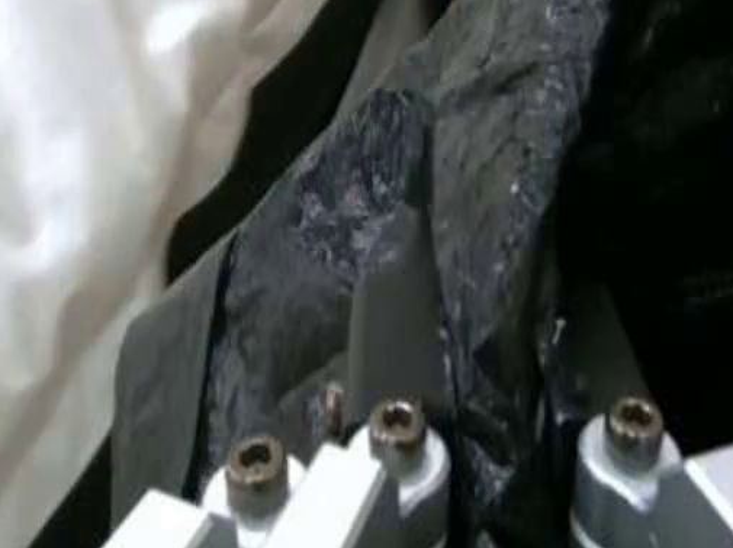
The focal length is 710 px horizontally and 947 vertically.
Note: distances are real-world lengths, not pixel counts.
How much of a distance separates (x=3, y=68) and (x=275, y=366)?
0.270 meters

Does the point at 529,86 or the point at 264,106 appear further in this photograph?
the point at 264,106

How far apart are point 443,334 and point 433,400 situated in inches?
0.45

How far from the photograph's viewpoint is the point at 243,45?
0.537 meters

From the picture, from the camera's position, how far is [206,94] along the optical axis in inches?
19.03

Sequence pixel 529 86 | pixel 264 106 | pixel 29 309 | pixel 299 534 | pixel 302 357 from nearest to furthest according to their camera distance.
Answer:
1. pixel 299 534
2. pixel 529 86
3. pixel 302 357
4. pixel 29 309
5. pixel 264 106

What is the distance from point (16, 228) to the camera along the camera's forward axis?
0.344 metres

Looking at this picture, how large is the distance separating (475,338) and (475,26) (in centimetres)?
5.5

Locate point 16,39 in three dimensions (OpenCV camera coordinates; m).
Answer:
(-0.173, -0.088, 0.358)

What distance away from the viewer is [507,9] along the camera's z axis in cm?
12.9

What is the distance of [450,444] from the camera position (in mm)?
103

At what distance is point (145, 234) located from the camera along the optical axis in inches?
16.31

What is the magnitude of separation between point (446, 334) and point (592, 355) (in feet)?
0.077

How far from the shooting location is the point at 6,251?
0.340m

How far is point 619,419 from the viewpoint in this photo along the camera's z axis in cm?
9.5

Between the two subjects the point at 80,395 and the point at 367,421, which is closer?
the point at 367,421

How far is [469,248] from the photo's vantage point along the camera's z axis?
11.1 centimetres

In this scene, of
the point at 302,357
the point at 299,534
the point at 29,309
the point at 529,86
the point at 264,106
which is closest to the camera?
the point at 299,534

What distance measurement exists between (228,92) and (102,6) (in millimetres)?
129

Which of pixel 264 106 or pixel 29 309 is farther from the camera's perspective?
pixel 264 106

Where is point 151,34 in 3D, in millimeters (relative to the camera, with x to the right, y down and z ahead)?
(-130, -109, 433)

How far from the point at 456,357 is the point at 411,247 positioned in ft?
0.086

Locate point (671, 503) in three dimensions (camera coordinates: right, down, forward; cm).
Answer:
(3.8, 2.2, 8.7)
